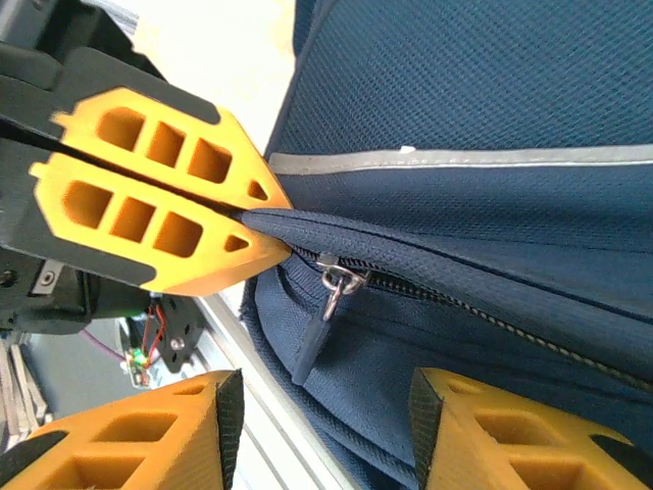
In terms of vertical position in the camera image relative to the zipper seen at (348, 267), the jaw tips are further down.
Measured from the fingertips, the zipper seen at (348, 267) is 0.03 meters away.
